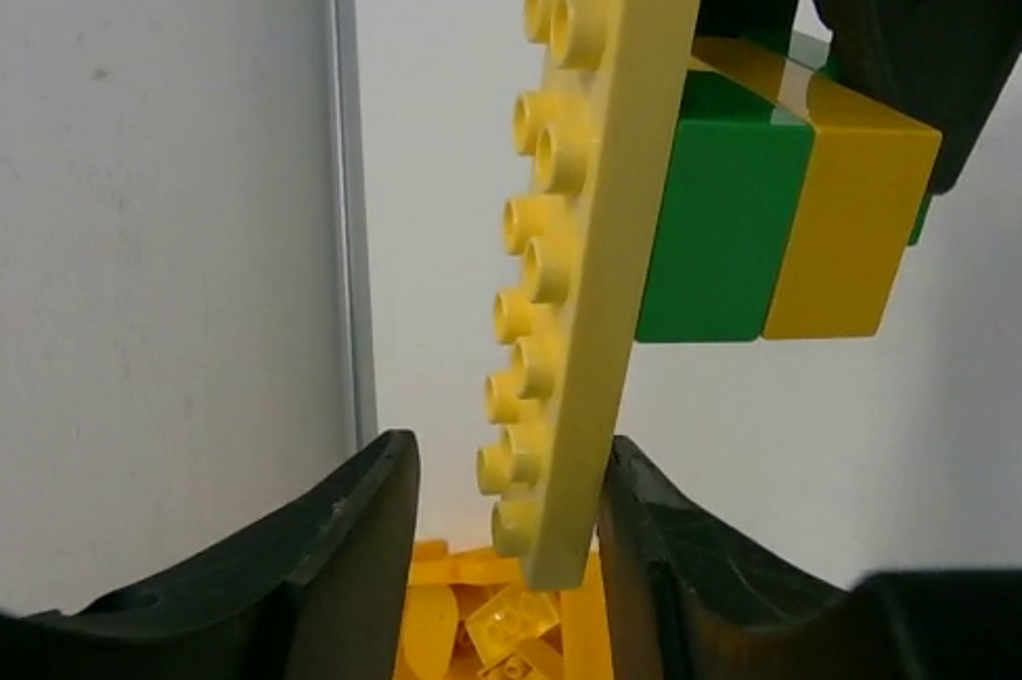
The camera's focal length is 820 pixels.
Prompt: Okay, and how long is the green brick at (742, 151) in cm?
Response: 3.4 centimetres.

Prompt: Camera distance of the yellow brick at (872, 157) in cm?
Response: 10.6 centimetres.

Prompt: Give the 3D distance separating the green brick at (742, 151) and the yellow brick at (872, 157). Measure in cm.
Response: 1.8 centimetres.

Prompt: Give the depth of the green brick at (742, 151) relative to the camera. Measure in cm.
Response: 10.3 centimetres.

